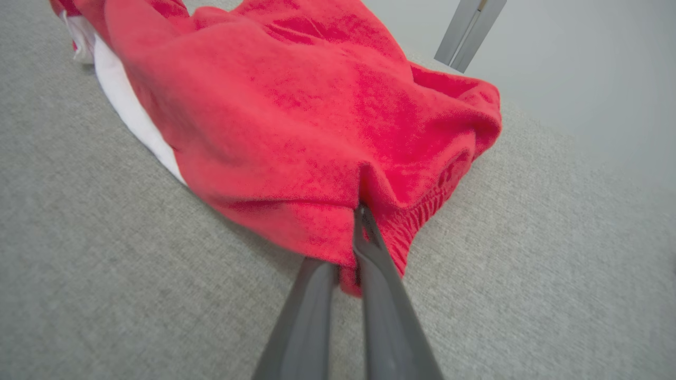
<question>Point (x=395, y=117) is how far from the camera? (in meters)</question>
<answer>0.116 meters</answer>
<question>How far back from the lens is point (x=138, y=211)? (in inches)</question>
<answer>4.9 inches</answer>
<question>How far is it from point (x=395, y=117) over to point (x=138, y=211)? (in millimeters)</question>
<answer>129 millimeters</answer>
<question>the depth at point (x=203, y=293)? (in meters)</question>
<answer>0.110 meters</answer>
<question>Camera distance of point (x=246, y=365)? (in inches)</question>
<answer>3.9 inches</answer>
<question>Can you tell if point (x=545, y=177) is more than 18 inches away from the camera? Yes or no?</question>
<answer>no</answer>
